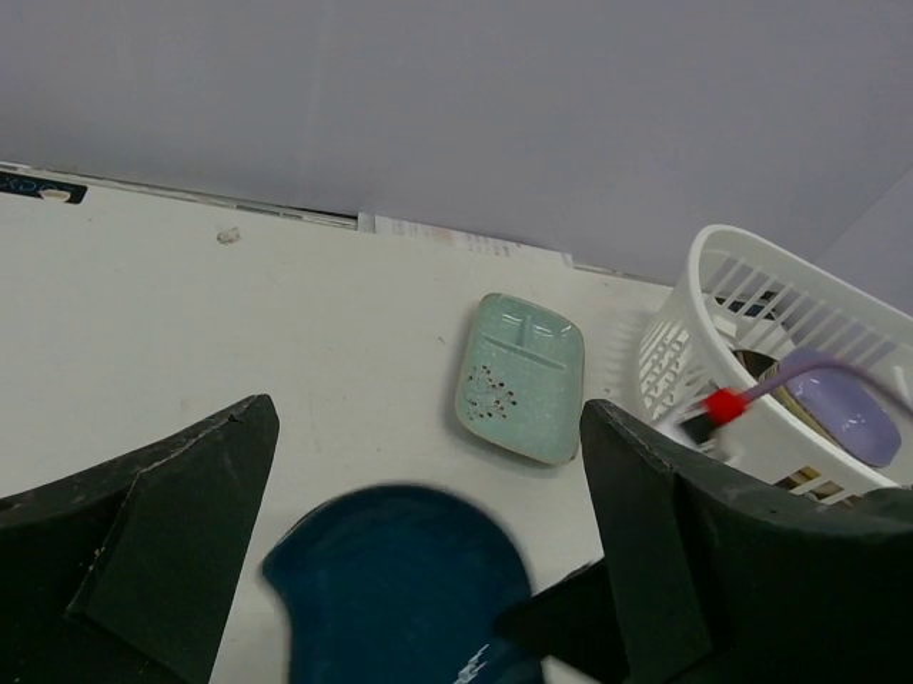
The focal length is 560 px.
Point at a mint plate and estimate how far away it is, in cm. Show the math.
Pixel: (521, 378)
Endpoints: (461, 363), (582, 393)
Size in the image = sqrt((582 - 461)**2 + (393 - 363)**2) = 125 px
Physical size ~ 13.9 cm
Distance = focal length * physical size / size in the image = 560 * 13.9 / 125 = 62.3 cm
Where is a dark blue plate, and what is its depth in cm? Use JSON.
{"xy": [400, 584], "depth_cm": 33.8}
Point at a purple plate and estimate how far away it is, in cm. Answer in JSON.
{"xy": [845, 413], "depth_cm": 61.2}
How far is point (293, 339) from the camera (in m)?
0.56
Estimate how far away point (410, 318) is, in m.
0.63
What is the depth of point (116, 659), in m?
0.08
